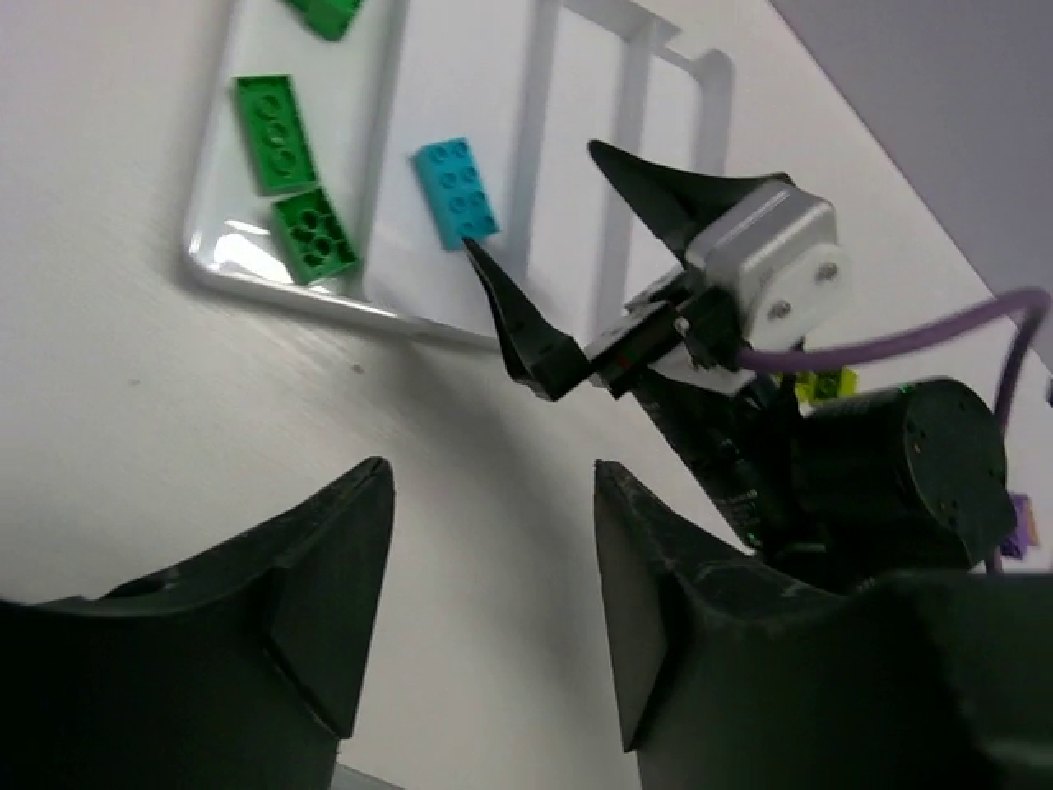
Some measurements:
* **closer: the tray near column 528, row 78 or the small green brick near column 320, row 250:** The small green brick
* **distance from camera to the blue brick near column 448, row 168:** 40.3 cm
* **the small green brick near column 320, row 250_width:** 3.5 cm
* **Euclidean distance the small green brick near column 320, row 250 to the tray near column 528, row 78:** 20.4 cm
